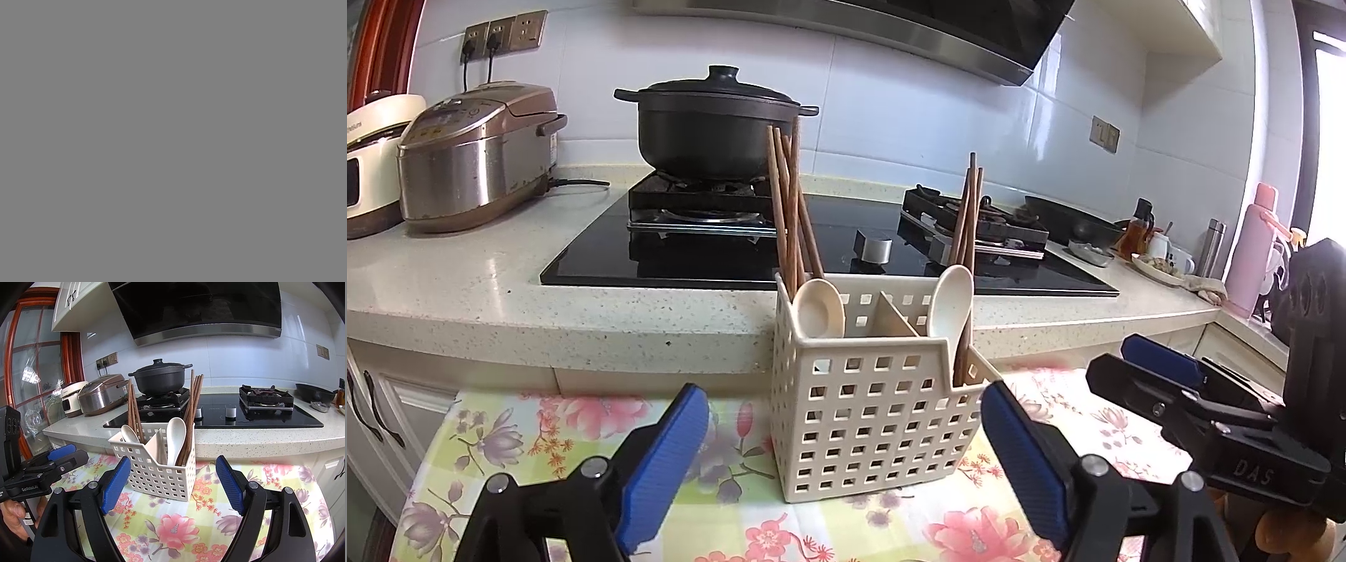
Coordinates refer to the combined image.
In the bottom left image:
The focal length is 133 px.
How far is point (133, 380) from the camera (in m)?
0.935
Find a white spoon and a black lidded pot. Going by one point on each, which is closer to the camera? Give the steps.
White spoon: at (175, 439), depth ≈ 23.9 cm
Black lidded pot: at (160, 376), depth ≈ 48.6 cm
Depths: 23.9 < 48.6
Closer: white spoon
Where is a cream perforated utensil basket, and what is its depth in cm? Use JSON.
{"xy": [160, 476], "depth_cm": 22.7}
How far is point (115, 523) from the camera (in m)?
0.197
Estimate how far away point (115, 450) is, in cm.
23.7
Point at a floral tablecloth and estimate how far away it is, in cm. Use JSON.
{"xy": [183, 530], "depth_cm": 18.3}
